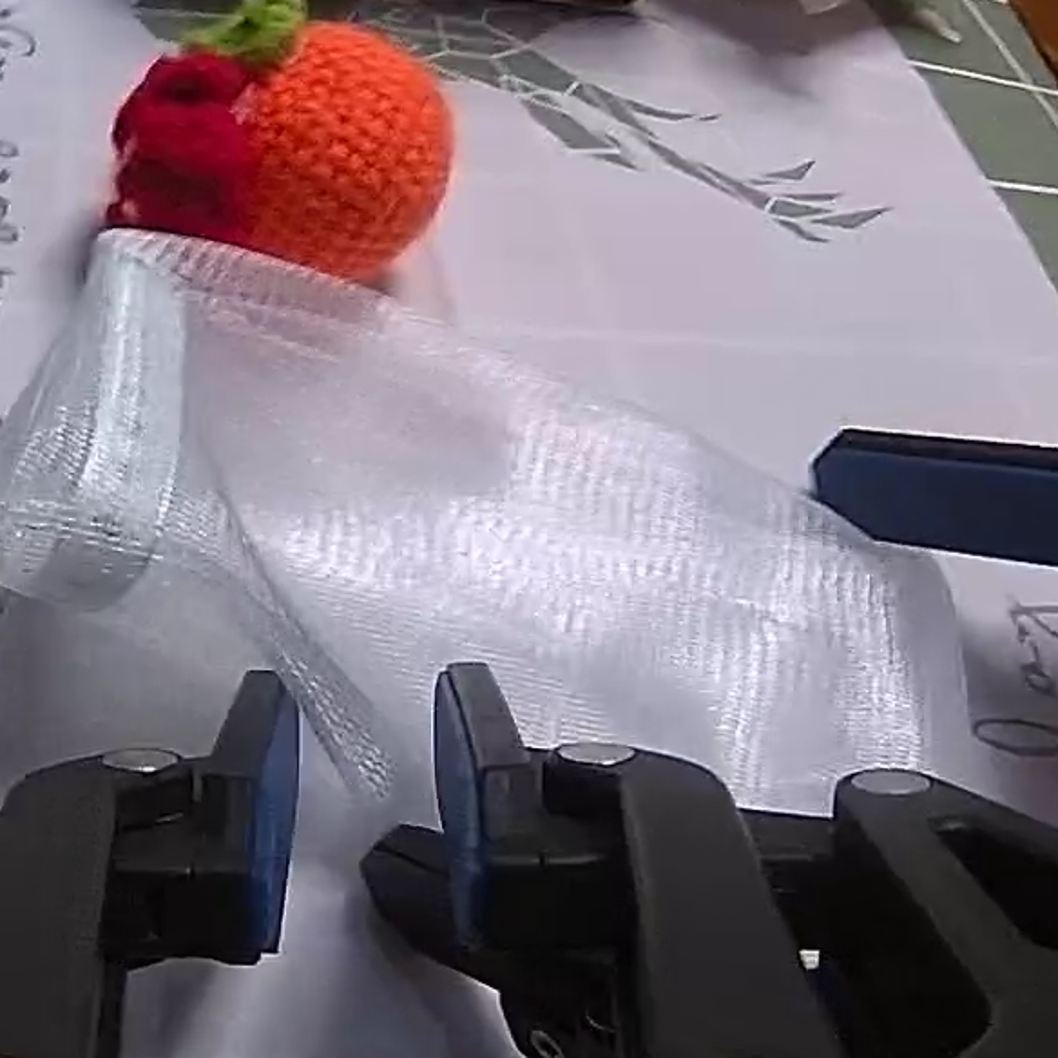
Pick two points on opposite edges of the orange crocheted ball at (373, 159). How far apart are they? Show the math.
Physical span ≈ 3.2 cm
Endpoints: (246, 117), (447, 184)
Span in pixels = √((447 − 246)² + (184 − 117)²) = 212 px
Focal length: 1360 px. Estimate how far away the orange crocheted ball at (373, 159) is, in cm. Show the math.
Depth = focal length × physical span ÷ span in pixels = 1360 × 3.2 ÷ 212 = 20.5 cm
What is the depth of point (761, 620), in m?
0.184
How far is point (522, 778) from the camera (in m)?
0.112
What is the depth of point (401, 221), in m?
0.204
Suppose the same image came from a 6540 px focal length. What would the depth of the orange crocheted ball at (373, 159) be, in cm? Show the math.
Depth = focal length × physical span ÷ span in pixels = 6540 × 3.2 ÷ 212 = 98.7 cm
